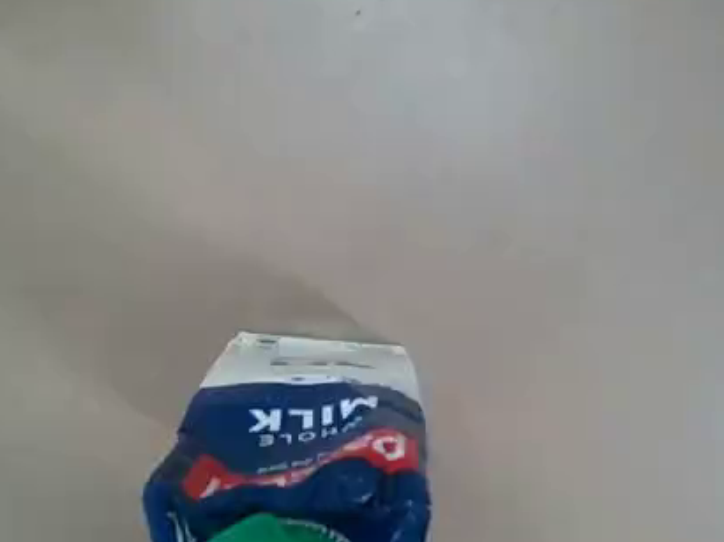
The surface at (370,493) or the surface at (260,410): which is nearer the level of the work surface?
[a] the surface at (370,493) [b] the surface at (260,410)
[b] the surface at (260,410)

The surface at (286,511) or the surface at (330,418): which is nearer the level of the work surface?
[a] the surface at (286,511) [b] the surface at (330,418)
[b] the surface at (330,418)

